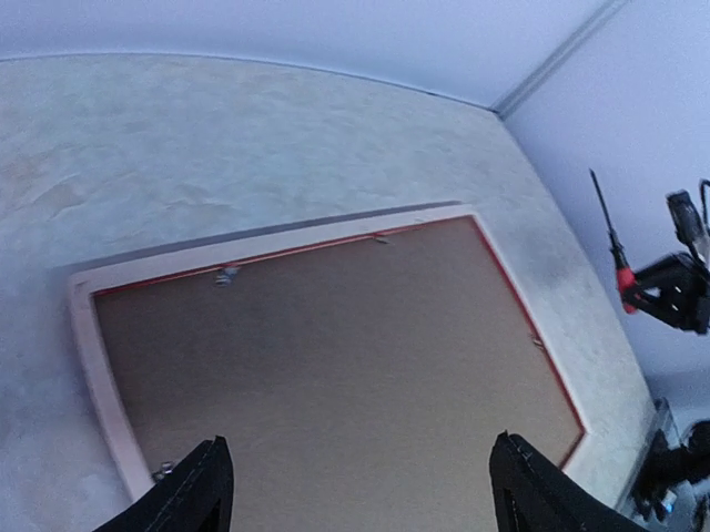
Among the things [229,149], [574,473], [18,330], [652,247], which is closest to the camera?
[18,330]

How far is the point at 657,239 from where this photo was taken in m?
0.600

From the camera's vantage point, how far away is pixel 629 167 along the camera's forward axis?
0.623 metres

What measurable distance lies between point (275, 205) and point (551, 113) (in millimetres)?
695

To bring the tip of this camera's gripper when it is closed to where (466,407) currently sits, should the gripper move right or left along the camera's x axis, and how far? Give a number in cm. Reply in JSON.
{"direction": "right", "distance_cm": 9.6}

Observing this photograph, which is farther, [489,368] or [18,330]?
[489,368]

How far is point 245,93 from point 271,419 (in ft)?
1.089

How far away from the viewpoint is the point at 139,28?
1.095ft

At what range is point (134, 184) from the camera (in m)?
0.272

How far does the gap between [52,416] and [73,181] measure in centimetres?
17.5

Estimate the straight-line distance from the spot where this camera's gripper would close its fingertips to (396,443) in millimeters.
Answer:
197

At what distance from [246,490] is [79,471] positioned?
0.341 ft

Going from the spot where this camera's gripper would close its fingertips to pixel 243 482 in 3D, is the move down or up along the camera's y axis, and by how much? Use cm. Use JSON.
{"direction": "down", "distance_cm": 8.0}

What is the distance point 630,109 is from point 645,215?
0.697 ft

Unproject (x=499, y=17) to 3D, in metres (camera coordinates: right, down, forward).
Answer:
(0.242, -0.421, 0.537)

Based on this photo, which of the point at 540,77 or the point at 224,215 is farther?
the point at 540,77

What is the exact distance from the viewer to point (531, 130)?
780 millimetres

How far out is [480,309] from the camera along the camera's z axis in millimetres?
397

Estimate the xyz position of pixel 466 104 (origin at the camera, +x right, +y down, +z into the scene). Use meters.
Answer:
(0.213, -0.312, 0.693)

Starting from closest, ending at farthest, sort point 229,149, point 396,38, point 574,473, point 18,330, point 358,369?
1. point 18,330
2. point 358,369
3. point 229,149
4. point 574,473
5. point 396,38

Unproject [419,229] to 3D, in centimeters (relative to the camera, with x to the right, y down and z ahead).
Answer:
(6.8, -3.9, 41.5)

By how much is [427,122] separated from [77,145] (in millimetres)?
473

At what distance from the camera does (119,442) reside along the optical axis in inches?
6.79

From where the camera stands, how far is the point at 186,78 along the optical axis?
0.354 m

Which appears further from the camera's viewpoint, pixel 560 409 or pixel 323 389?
pixel 560 409

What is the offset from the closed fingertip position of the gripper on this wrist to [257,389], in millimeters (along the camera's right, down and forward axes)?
(-65, 29, 146)

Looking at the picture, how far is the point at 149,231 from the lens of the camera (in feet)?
0.858
